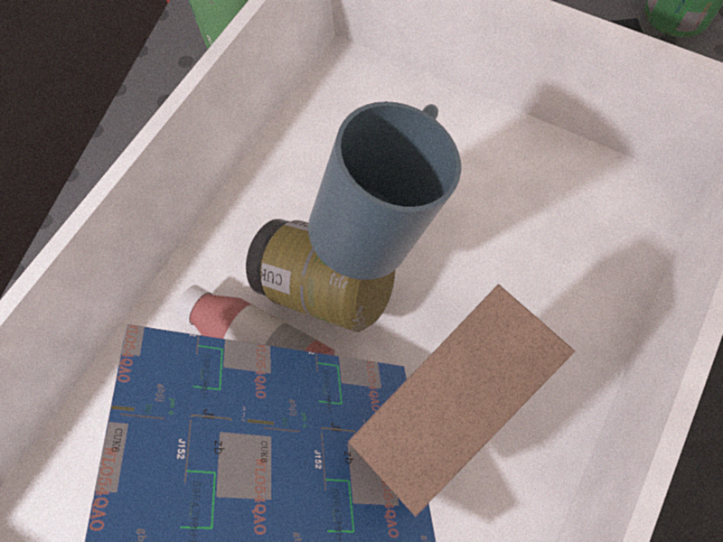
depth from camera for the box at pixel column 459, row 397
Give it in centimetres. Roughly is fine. I'd say 32 centimeters.
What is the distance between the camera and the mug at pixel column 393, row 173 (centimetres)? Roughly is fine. Maybe 39 centimeters.
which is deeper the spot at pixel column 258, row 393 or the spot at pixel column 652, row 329 My answer is the spot at pixel column 652, row 329.
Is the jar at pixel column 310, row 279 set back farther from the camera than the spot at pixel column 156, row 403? Yes.
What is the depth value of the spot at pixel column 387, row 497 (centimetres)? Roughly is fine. Estimated at 35 centimeters.
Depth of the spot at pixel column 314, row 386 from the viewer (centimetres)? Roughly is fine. It's roughly 38 centimeters from the lens.
